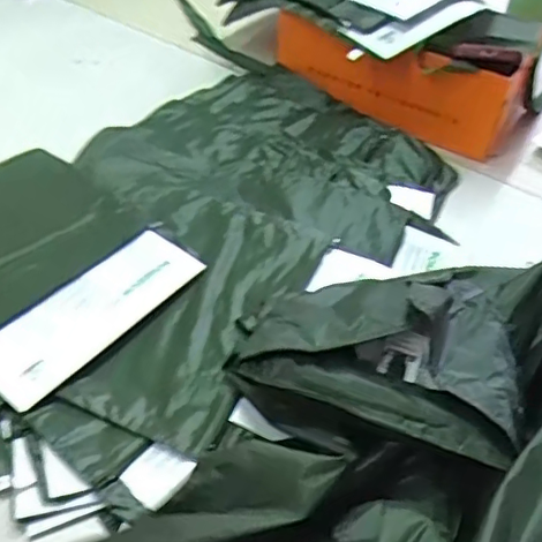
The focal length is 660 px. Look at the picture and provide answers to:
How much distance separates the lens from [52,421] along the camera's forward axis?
532 millimetres

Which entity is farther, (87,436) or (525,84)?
(525,84)

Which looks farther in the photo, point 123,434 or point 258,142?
point 258,142

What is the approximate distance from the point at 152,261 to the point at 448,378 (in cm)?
31.9

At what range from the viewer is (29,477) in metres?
0.503

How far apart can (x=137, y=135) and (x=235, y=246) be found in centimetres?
22.6

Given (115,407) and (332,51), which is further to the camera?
(332,51)

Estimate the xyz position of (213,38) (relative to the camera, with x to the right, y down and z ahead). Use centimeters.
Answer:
(-8.2, -33.3, 96.8)

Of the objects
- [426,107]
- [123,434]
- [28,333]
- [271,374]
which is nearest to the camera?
[271,374]

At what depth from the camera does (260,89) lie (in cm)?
88.5

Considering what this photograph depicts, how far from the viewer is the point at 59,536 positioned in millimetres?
485

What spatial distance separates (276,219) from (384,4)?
433mm

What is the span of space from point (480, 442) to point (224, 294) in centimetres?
27.6

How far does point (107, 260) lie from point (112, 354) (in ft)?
0.383

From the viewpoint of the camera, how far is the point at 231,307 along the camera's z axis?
618 millimetres

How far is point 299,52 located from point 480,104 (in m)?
0.234

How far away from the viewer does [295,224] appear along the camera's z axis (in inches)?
26.78

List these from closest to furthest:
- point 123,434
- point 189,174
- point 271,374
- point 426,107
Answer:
point 271,374 → point 123,434 → point 189,174 → point 426,107

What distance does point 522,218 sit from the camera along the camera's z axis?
2.735ft

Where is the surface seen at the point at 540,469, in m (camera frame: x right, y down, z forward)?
(0.177, 0.131, 0.424)

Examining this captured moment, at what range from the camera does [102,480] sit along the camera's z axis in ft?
1.653

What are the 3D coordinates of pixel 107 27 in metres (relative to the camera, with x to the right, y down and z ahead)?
(-0.253, -0.377, 1.046)

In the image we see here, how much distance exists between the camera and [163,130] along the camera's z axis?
0.806 meters
